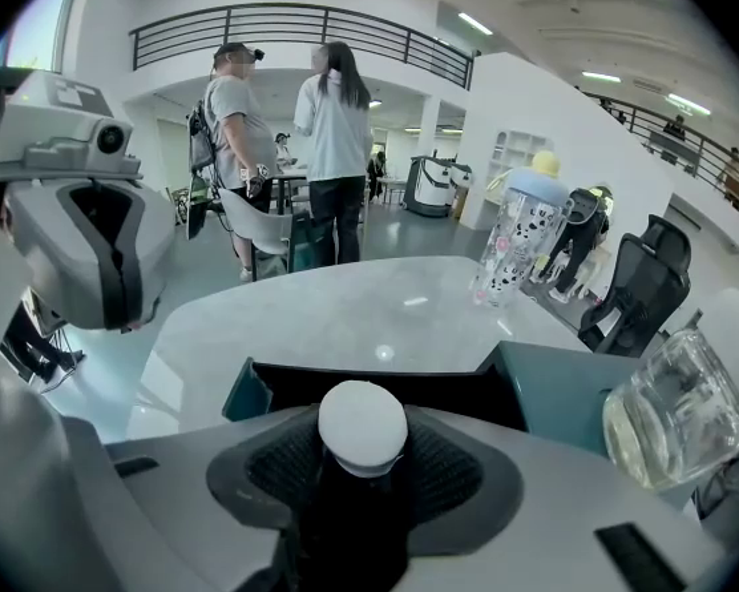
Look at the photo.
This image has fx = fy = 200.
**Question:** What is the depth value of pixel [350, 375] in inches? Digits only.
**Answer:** 5

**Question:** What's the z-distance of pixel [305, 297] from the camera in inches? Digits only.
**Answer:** 12

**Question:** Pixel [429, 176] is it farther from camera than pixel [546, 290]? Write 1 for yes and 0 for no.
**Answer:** 1

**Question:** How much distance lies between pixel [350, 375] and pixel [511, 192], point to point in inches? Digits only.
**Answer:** 11

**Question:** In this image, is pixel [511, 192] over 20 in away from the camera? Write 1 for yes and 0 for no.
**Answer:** 0

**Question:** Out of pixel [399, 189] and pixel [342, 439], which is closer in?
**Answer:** pixel [342, 439]

